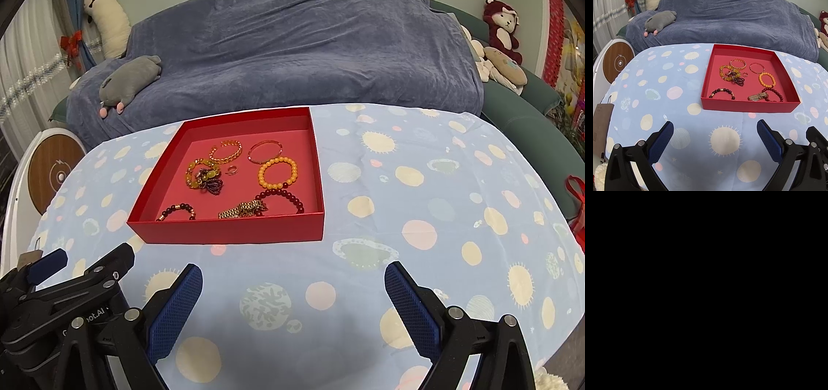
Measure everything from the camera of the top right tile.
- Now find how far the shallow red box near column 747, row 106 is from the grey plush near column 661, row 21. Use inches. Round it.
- 45 inches
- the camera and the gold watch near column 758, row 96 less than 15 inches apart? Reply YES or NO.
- YES
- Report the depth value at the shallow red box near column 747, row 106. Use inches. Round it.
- 8 inches
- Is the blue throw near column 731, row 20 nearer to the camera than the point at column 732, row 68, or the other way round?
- the point at column 732, row 68
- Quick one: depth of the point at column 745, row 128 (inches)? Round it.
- 8 inches
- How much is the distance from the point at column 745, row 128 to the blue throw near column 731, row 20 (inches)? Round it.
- 43 inches
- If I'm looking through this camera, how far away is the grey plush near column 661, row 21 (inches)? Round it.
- 31 inches
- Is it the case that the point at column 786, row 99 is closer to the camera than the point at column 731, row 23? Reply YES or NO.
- YES
